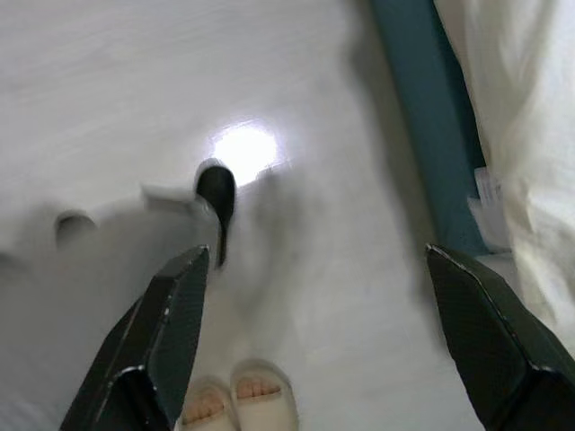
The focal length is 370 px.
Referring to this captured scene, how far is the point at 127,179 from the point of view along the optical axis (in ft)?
2.009

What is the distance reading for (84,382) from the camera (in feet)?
0.219

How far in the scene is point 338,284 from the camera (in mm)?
683

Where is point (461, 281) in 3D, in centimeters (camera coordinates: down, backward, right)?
(1.8, -9.1, 4.3)

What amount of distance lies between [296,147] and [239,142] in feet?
0.326

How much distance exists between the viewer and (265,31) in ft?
2.009

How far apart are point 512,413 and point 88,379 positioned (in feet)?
0.274

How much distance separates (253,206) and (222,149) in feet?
0.367

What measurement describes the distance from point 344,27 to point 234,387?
67.1cm

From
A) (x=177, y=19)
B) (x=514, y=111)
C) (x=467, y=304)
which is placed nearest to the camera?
(x=467, y=304)

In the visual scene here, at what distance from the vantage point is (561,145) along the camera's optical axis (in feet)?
0.841

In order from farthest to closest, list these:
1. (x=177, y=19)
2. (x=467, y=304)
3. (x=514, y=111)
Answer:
(x=177, y=19)
(x=514, y=111)
(x=467, y=304)

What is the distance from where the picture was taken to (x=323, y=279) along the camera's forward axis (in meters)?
0.678

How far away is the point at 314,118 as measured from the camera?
0.640m

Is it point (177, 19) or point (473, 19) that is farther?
point (177, 19)

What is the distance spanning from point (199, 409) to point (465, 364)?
0.668m

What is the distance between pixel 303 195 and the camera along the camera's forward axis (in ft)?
2.149

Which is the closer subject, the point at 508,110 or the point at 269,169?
the point at 508,110

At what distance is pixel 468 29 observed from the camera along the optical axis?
0.289 m

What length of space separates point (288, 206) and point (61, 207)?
0.380 metres

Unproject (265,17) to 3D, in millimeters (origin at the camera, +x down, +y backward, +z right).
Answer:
(-322, -610, -40)

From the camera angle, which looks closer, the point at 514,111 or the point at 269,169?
the point at 514,111

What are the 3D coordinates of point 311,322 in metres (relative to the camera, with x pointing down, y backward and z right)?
(0.213, -0.686, 0.042)
